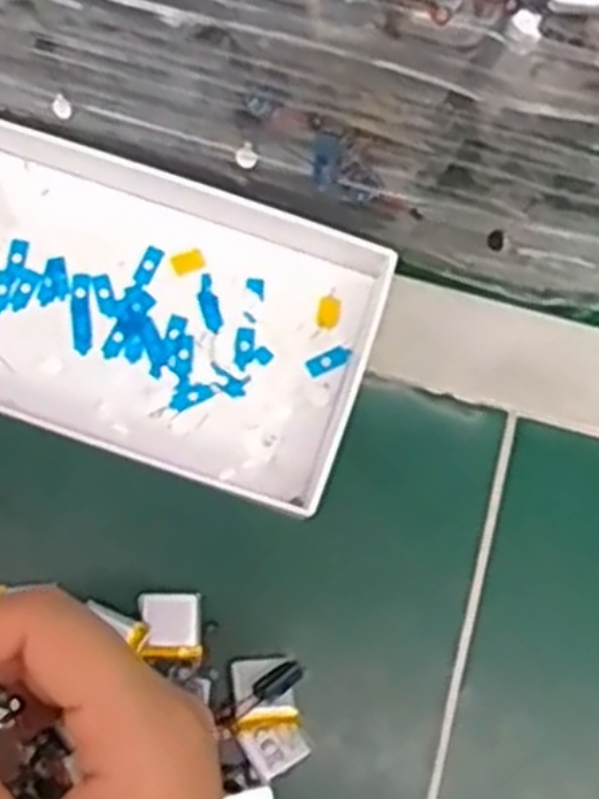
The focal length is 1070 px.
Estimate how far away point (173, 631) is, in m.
0.367
